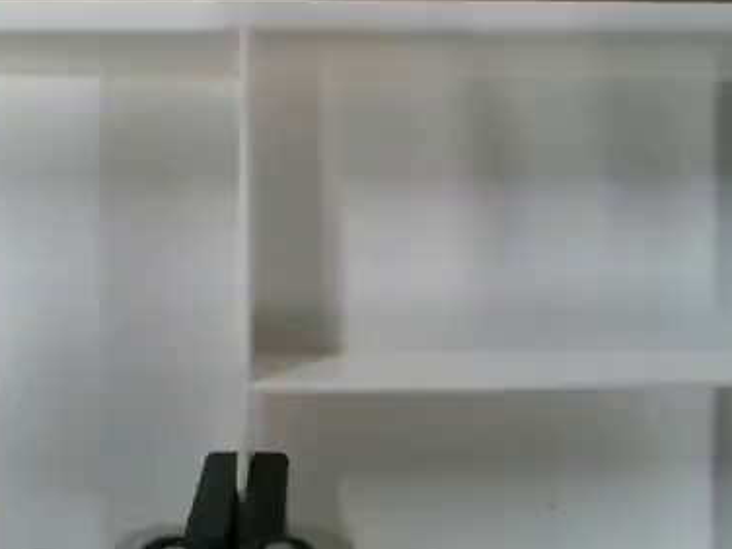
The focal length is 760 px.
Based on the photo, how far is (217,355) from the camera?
0.17 m

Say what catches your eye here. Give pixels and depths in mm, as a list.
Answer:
- white partition (481, 197): 180 mm

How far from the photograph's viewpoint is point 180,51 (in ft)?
0.49

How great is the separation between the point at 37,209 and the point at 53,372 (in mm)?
37

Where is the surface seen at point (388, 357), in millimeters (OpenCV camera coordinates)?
(5, 19, 178)

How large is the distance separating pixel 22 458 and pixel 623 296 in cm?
14.6

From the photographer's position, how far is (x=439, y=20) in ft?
0.48

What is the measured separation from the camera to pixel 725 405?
0.19 metres

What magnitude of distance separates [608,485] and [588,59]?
10.1cm

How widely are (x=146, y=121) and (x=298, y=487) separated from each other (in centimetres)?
9.2

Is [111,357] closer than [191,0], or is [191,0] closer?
[191,0]

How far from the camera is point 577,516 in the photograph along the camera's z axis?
0.19m

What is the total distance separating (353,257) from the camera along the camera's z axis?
17.7 centimetres

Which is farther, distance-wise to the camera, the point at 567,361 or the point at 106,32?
the point at 567,361

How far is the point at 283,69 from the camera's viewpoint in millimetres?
165

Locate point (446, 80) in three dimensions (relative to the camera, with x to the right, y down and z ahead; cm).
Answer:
(1.8, -4.5, 17.5)

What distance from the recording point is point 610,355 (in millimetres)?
187

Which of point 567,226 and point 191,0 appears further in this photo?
point 567,226
